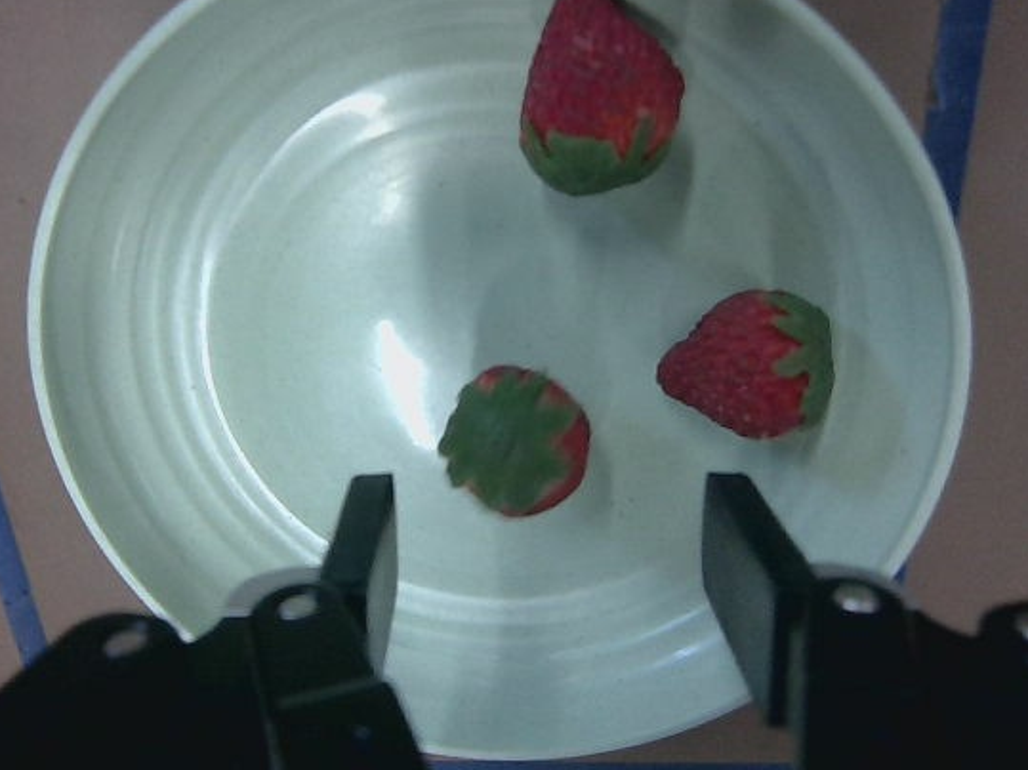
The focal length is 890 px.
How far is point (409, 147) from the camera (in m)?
0.186
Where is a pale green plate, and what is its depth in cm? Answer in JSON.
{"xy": [151, 294], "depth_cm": 19.5}
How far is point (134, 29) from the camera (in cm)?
18.7
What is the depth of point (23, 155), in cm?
19.8
